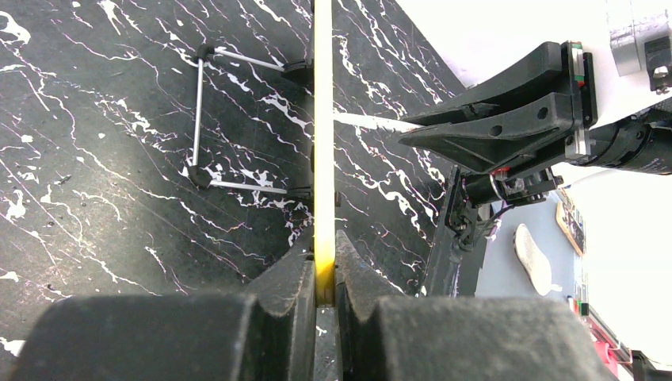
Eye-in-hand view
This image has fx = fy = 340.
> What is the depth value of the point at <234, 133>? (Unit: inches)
approx. 14.4 inches
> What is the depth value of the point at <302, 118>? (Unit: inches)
approx. 16.8 inches
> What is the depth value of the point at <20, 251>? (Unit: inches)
approx. 9.4 inches
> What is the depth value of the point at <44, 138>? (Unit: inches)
approx. 10.4 inches
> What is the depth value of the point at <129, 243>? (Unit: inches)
approx. 11.0 inches
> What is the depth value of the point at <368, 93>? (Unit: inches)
approx. 20.7 inches
